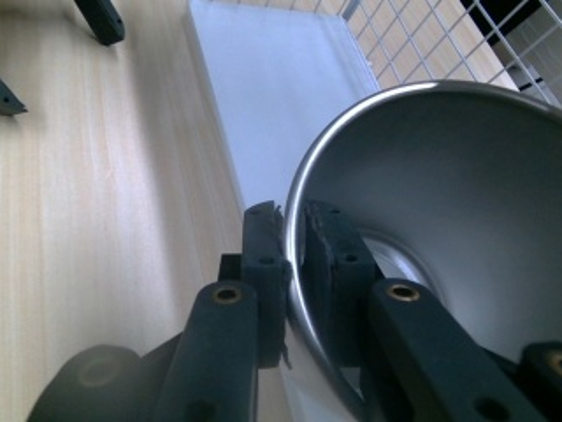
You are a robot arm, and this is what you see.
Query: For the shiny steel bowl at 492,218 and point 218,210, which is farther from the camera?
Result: I think point 218,210.
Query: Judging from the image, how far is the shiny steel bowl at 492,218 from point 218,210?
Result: About 5.9 inches.
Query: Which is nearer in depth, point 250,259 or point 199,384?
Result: Point 199,384 is the nearer one.
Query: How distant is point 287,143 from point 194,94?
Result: Just about 3.1 inches.
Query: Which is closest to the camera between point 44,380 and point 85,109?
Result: Point 44,380 sits closer.
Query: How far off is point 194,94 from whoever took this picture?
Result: The camera is 10.9 inches from point 194,94.
